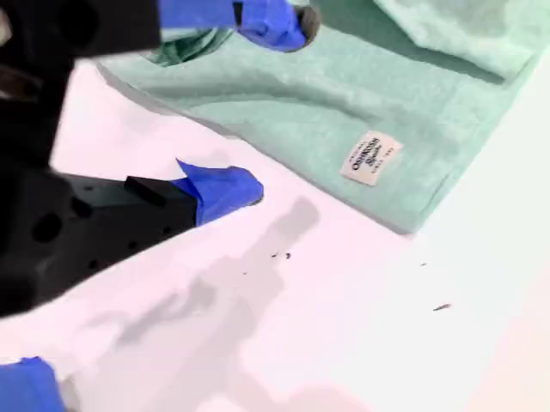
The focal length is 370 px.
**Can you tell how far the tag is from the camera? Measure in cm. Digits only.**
17.7

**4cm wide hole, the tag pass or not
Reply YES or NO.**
YES

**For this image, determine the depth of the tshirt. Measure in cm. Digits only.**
18.7

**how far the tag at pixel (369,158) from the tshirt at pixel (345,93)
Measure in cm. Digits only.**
4.0

